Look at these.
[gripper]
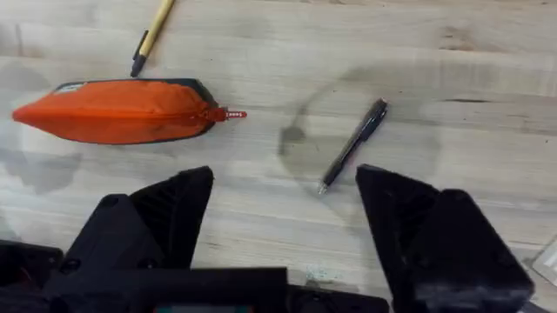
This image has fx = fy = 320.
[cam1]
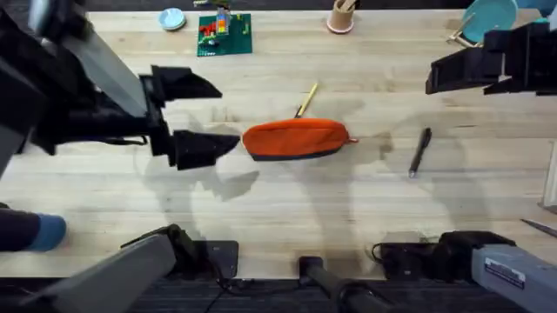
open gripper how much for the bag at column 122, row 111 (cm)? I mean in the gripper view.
~8.1 cm
